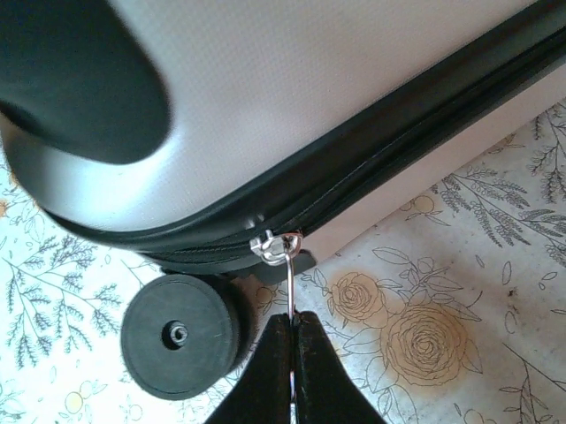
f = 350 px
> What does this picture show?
A dark gripper is at the metal zipper pull of a light-coloured bag with black trim, which lies on a floral-patterned surface beside a round black object.
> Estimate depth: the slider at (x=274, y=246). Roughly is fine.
about 0.10 m
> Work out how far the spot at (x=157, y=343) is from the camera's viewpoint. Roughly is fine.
about 0.17 m
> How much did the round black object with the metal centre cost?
The photo can't show what the round black object cost.
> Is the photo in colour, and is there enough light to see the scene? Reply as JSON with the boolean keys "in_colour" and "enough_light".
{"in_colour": true, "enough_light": true}
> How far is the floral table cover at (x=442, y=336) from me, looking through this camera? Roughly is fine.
about 0.17 m
